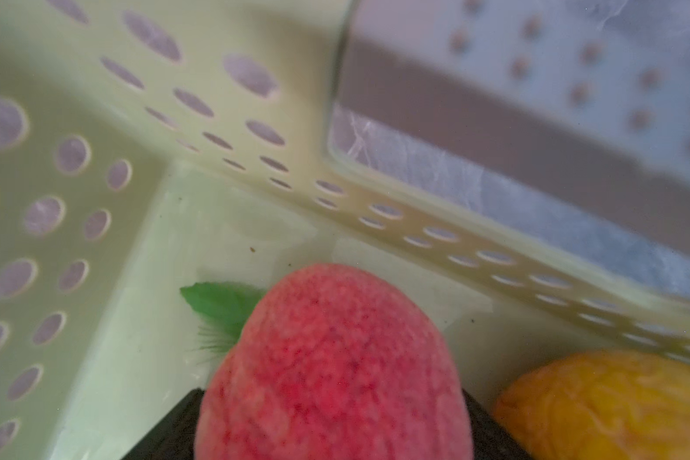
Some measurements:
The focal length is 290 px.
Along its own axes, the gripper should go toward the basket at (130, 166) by 0.059 m left and 0.067 m up.
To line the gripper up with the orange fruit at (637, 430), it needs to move 0.063 m right.
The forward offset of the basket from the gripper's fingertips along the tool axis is 0.024 m.
